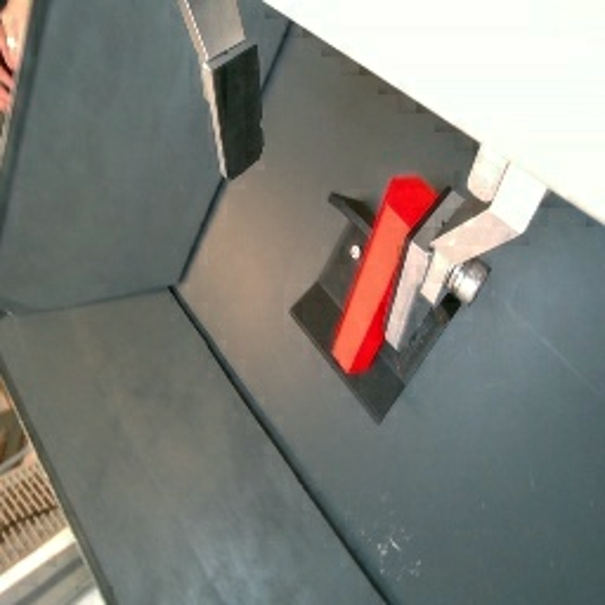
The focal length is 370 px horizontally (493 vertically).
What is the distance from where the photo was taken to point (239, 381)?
0.463 metres

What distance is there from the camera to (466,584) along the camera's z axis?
34.6cm

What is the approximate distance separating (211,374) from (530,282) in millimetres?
347

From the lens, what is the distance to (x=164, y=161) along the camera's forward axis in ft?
1.394

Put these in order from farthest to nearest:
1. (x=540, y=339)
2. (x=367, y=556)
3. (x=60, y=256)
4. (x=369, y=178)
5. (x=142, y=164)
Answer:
(x=60, y=256) → (x=142, y=164) → (x=367, y=556) → (x=369, y=178) → (x=540, y=339)

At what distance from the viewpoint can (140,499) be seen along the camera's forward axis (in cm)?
40.6

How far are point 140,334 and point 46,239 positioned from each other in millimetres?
140

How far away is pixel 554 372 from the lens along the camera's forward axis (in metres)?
0.299

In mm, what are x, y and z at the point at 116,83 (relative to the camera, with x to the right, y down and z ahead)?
(-189, -173, 387)

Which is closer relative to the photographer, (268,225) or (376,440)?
(376,440)

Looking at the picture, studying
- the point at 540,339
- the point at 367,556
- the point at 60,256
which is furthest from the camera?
the point at 60,256

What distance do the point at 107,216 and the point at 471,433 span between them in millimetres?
437

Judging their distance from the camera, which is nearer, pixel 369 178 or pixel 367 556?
pixel 369 178

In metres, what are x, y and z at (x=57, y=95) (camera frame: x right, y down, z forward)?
(-0.250, -0.163, 0.384)

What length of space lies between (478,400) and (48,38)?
0.488 meters

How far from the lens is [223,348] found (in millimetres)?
469

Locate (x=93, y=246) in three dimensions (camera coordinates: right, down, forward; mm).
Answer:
(-253, -52, 458)

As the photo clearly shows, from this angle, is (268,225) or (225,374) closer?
(268,225)

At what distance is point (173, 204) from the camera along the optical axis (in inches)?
17.59

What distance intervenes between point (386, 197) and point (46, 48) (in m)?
0.362

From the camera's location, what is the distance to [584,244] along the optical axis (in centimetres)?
28.3

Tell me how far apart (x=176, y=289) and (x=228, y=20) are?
1.313ft

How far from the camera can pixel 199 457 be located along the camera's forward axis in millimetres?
423
